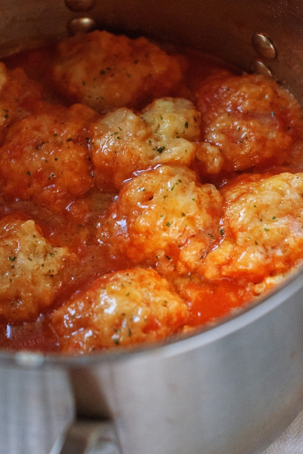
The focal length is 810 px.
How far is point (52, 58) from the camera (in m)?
0.450
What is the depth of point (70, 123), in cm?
40.4
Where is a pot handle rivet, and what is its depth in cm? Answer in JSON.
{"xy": [81, 25], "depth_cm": 45.4}
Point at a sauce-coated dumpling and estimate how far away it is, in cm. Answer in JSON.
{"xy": [120, 312], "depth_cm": 33.5}
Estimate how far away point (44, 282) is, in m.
0.364
